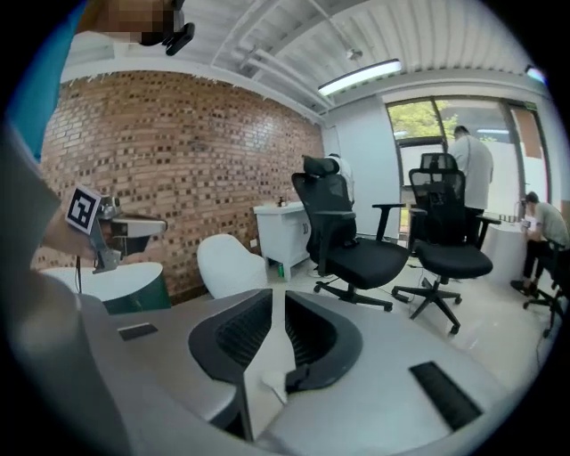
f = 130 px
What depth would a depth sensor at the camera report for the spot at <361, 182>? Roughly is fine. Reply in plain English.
The estimated depth of the spot at <361, 182> from the camera is 2.2 m.
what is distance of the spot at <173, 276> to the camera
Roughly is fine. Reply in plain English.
The z-distance from the camera to the spot at <173, 276> is 1.0 m.
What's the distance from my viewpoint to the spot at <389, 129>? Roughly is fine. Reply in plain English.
The scene depth at the spot at <389, 129> is 1.6 m.
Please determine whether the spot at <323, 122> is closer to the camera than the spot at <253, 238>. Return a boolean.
False
